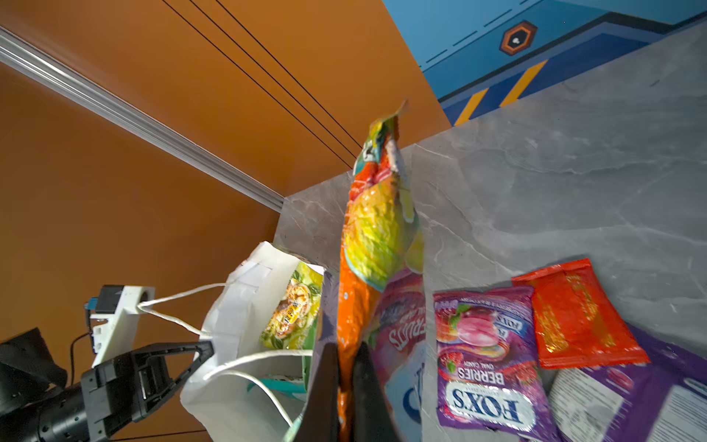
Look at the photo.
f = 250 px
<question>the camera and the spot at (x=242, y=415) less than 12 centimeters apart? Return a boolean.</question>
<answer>false</answer>
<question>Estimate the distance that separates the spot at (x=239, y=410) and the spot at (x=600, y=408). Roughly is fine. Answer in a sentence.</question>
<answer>Between the spot at (x=239, y=410) and the spot at (x=600, y=408), the distance is 39 centimeters.</answer>
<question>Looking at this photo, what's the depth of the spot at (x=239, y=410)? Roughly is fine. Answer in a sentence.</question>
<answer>Measured from the camera, the spot at (x=239, y=410) is 31 centimeters away.</answer>
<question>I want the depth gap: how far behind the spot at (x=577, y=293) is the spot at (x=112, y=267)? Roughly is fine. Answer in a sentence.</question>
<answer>Along the optical axis, the spot at (x=112, y=267) is offset behind the spot at (x=577, y=293) by 27 centimeters.</answer>
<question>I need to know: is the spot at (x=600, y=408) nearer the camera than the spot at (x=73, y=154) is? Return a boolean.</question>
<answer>true</answer>
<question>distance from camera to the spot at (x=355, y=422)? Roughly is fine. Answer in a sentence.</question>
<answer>The spot at (x=355, y=422) sits 6 centimeters from the camera.</answer>
